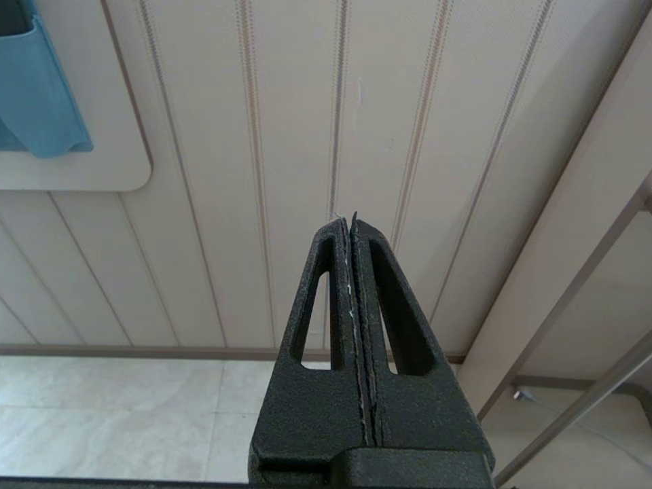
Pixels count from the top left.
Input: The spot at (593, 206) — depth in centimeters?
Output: I'd say 60.1 centimetres.
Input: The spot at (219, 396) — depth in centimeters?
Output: I'd say 106.5 centimetres.
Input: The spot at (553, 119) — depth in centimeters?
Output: I'd say 65.7 centimetres.
